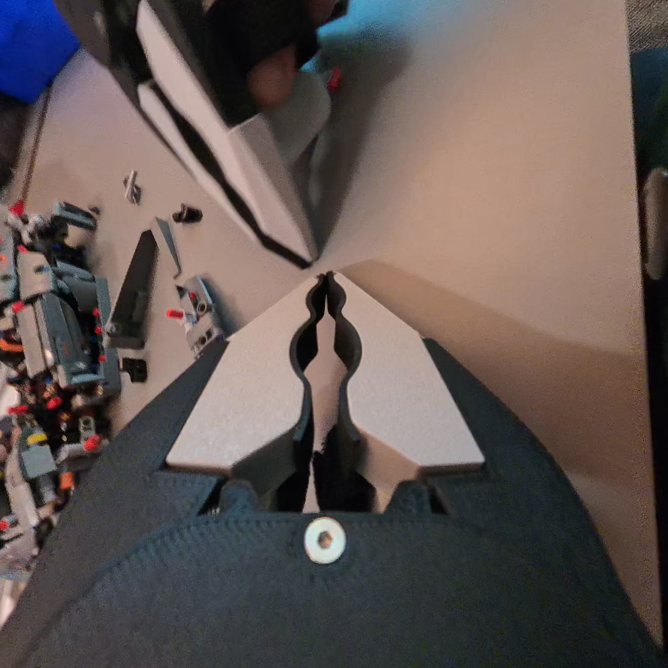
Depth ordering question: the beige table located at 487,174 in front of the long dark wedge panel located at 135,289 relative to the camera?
Yes
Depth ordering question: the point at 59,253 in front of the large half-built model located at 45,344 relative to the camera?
No
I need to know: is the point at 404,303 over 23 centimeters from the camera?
No
